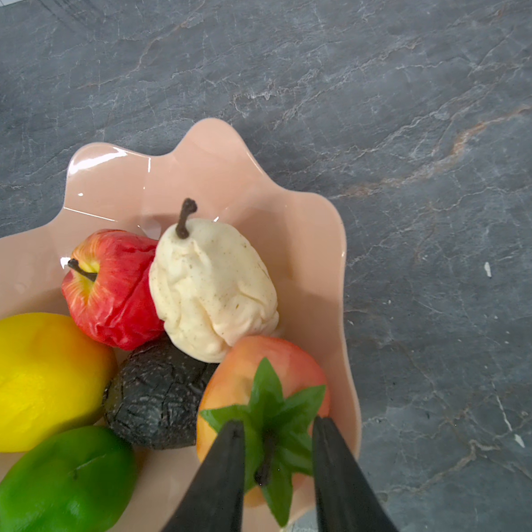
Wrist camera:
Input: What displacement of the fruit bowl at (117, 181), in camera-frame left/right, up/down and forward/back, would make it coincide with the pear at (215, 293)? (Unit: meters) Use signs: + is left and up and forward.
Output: (-0.088, -0.066, -0.089)
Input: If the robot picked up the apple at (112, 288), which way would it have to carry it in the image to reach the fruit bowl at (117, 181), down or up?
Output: up
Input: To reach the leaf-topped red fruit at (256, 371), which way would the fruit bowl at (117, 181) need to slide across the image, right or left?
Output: right
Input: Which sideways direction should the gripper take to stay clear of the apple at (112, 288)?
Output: right
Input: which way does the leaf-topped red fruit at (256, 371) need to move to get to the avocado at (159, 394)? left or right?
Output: left
